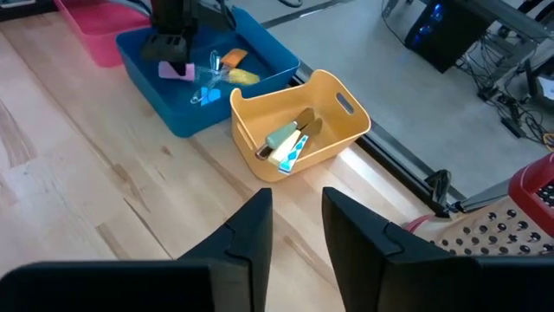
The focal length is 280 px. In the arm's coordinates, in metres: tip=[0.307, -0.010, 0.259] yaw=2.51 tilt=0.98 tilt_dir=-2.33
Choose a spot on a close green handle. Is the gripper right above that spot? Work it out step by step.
Close green handle: pixel (281, 133)
Going straight down, the gripper lands at: (238, 300)
Gap right in the image ~ 0.035 m
Gap up in the image ~ 0.188 m
Image right, in the arm's axes = (cos(yaw), sin(yaw)) = (cos(2.51), sin(2.51)) = (-0.807, 0.590)
Image up, in the arm's axes = (-sin(yaw), cos(yaw)) = (-0.590, -0.807)
Move = gap right * image right + gap up * image up = 0.035 * (-0.807, 0.590) + 0.188 * (-0.590, -0.807) = (-0.139, -0.131) m
Goal = tip + move = (0.307, -0.010) + (-0.139, -0.131) = (0.168, -0.141) m
Length of the move = sqrt((-0.139)**2 + (-0.131)**2) = 0.191 m
Lined up (within 0.02 m)? 0.191 >= 0.02, so no
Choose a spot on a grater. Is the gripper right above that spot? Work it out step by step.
Grater: pixel (506, 229)
Going straight down, the gripper lands at: (238, 300)
Gap right in the image ~ 0.252 m
Gap up in the image ~ 0.052 m
Image right, in the arm's axes = (cos(yaw), sin(yaw)) = (cos(2.51), sin(2.51)) = (-0.807, 0.590)
Image up, in the arm's axes = (-sin(yaw), cos(yaw)) = (-0.590, -0.807)
Move = gap right * image right + gap up * image up = 0.252 * (-0.807, 0.590) + 0.052 * (-0.590, -0.807) = (-0.234, 0.107) m
Goal = tip + move = (0.307, -0.010) + (-0.234, 0.107) = (0.073, 0.097) m
Length of the move = sqrt((-0.234)**2 + 0.107**2) = 0.257 m
Lined up (within 0.02 m)? 0.257 >= 0.02, so no
